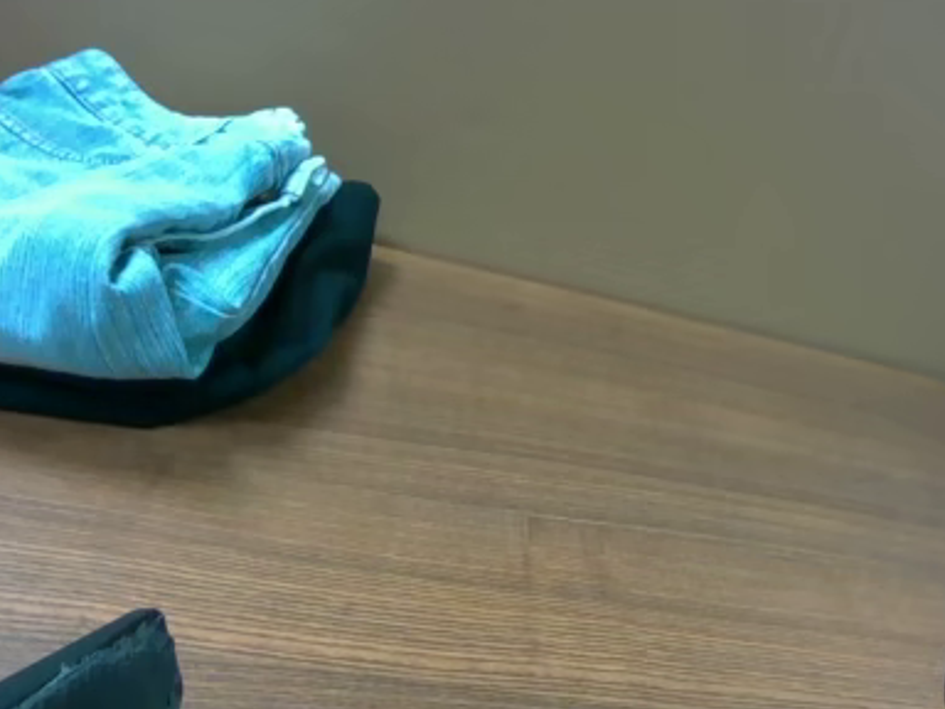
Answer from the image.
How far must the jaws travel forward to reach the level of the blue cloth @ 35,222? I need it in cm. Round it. ~22 centimeters
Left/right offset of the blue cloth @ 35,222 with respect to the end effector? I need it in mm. left: 200 millimeters
